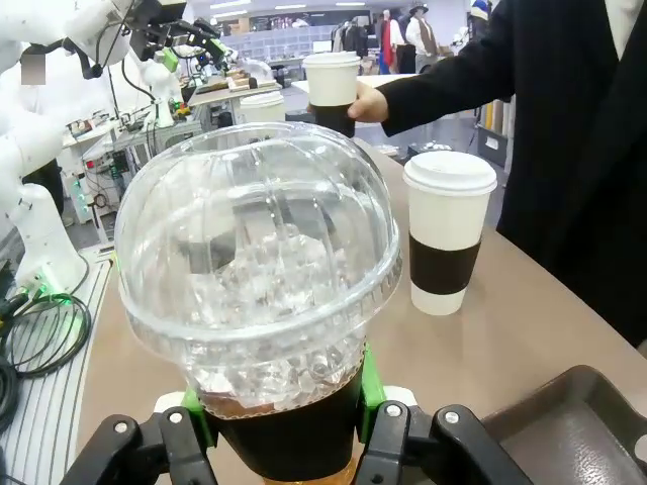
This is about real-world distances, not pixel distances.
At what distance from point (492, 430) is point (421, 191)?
21.4 centimetres

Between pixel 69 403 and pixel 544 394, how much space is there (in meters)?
0.65

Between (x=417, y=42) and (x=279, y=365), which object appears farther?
(x=417, y=42)

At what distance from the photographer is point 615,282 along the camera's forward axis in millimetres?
397

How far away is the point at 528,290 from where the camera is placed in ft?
1.33

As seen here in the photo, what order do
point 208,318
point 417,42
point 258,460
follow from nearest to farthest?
point 208,318, point 258,460, point 417,42

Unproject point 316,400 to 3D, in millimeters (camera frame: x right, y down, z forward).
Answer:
(-2, 42, 97)

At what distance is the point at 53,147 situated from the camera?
2.034ft

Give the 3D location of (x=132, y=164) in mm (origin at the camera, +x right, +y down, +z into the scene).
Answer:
(-1292, -591, 2198)

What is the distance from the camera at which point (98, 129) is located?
1960 mm

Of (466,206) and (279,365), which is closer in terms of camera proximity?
(279,365)

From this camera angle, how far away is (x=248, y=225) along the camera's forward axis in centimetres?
8.5

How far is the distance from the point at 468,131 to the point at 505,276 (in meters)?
4.00

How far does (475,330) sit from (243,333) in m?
0.34

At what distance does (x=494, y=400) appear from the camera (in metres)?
0.29

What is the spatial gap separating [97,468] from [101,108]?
104.58 inches

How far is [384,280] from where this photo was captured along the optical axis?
0.09 m

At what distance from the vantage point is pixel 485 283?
1.399 feet

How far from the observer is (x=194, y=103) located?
2060mm

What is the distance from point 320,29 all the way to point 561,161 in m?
6.08

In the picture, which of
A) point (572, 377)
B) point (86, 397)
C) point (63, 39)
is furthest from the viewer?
point (63, 39)

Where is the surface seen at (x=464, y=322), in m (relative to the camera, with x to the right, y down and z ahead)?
(0.154, 0.078, 0.376)

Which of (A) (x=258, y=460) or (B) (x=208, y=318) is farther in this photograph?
(A) (x=258, y=460)
